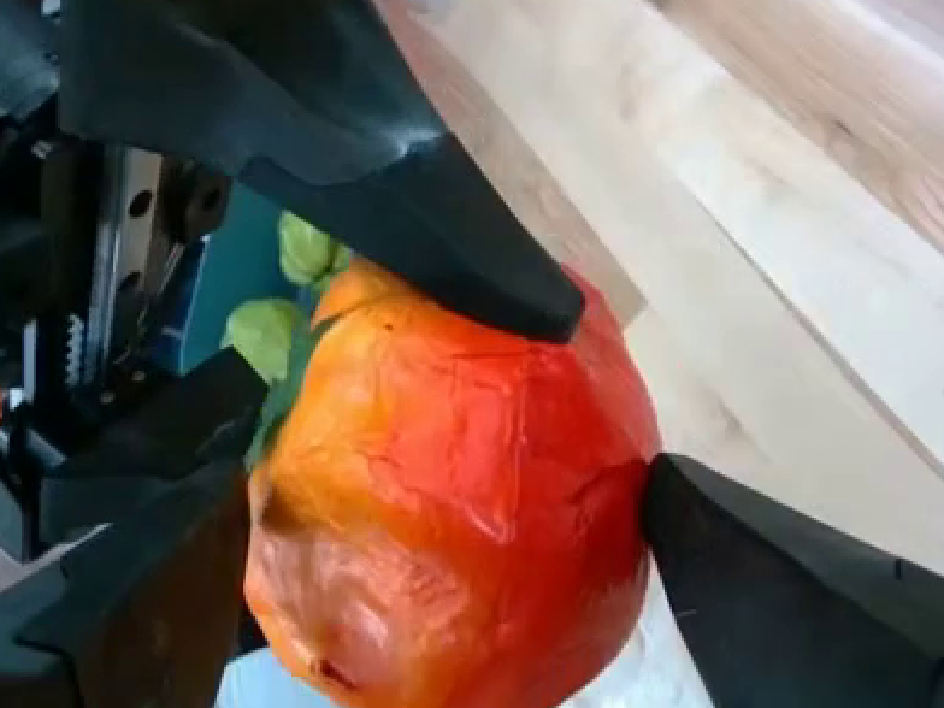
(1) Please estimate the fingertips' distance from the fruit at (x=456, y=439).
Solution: That's about 1.2 centimeters.
